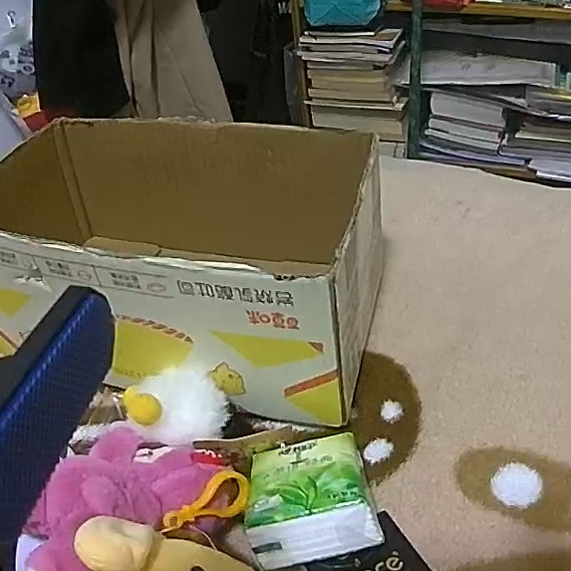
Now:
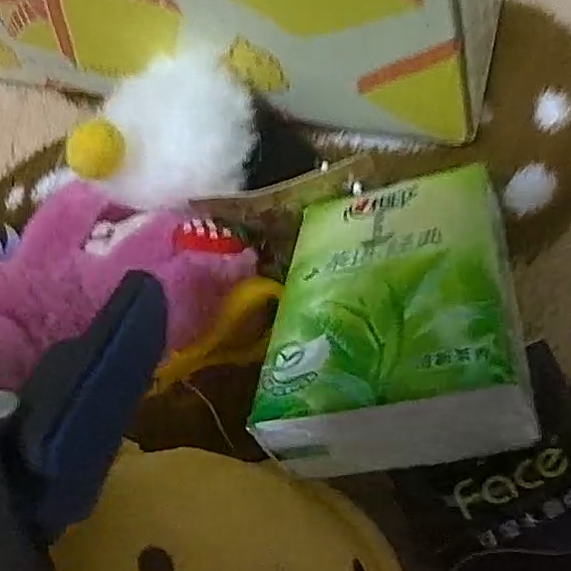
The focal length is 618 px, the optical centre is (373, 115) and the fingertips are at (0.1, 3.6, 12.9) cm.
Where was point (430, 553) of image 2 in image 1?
out of view
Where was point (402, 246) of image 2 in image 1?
[312, 462]
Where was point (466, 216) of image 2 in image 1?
[344, 451]
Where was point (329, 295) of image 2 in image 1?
[277, 482]
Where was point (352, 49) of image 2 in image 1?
[283, 373]
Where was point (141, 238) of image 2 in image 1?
[171, 456]
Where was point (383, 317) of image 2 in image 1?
[306, 486]
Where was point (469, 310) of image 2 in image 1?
[348, 482]
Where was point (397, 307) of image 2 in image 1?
[312, 482]
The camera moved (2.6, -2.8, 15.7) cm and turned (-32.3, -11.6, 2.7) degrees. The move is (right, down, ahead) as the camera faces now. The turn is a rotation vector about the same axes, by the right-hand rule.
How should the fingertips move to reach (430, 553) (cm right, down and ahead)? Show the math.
Match in image 1: out of view, so can't triangulate
Depth by eye ~ 11.3 cm
Right of the camera ~ 1.3 cm
Down from the camera ~ 9.9 cm
Offset = (right, down, depth) - fingertips = (1.3, 9.9, 11.3) - (0.1, 3.6, 12.9) = (1.2, 6.3, -1.6) cm
Between the fingers? no
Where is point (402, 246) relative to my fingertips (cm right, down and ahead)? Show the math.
Match in image 1: (312, 462)
Lens distortion: too large to triangulate
Depth by eye ~ 13.7 cm
Right of the camera = (x - centre x) * depth / focal length = (402 - 373) * 13.7 / 618 = 0.6 cm
Down from the camera = (y - centre y) * depth / focal length = (246 - 115) * 13.7 / 618 = 2.9 cm
Offset = (right, down, depth) - fingertips = (0.6, 2.9, 13.7) - (0.1, 3.6, 12.9) = (0.5, -0.7, 0.8) cm
Between the fingers? maybe
